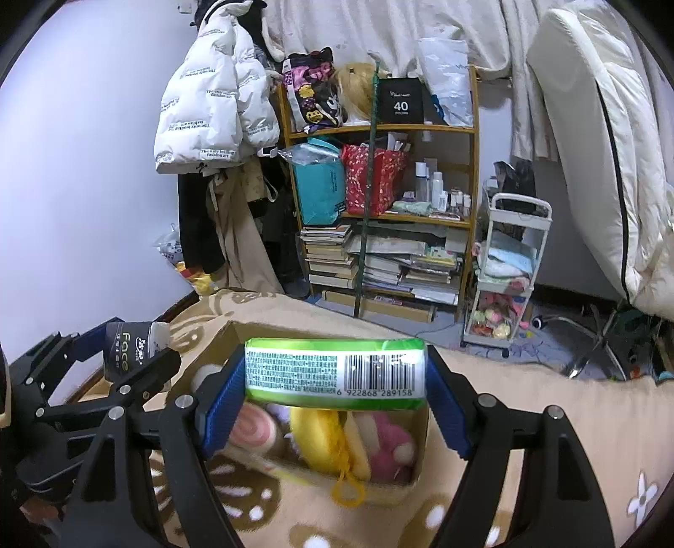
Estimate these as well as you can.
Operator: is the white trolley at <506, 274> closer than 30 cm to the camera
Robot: no
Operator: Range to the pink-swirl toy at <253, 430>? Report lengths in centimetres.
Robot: 23.2 cm
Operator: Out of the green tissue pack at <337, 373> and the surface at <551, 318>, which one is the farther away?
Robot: the surface at <551, 318>
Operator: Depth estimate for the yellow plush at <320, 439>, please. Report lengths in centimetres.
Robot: 16.2 cm
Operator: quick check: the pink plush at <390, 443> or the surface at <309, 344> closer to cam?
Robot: the surface at <309, 344>
